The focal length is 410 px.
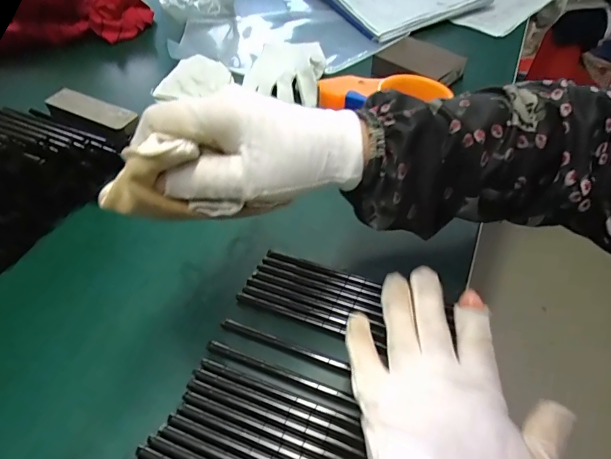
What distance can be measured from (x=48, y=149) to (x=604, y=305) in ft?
2.222

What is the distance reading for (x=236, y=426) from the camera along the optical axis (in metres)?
0.268

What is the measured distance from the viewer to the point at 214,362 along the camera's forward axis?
11.73 inches

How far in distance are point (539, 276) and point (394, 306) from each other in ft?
1.311

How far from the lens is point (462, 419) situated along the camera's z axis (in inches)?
7.91

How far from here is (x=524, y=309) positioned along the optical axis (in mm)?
594

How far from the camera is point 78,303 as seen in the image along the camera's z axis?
1.137 feet

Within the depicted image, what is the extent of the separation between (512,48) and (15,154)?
0.679m

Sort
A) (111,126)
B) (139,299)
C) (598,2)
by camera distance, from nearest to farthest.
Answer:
(139,299), (111,126), (598,2)

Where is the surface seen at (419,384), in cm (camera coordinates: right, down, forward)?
(6.1, 8.3, 22.0)

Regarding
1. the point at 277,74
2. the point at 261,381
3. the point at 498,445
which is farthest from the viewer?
the point at 277,74

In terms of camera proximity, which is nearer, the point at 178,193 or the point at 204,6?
the point at 178,193

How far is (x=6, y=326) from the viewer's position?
0.335m

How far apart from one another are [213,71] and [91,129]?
0.520 feet

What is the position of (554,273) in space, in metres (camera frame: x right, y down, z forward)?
(0.334, 0.058, 0.554)

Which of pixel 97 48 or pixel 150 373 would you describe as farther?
pixel 97 48

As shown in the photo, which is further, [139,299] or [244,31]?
[244,31]

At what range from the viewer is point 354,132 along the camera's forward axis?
23.1 cm

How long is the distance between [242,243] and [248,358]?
10.7 centimetres

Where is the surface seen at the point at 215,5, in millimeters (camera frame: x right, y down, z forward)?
(-150, -371, 688)

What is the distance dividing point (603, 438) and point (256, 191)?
0.660 meters

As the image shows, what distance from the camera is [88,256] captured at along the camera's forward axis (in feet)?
1.225

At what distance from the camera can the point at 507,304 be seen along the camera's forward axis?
23.60 inches
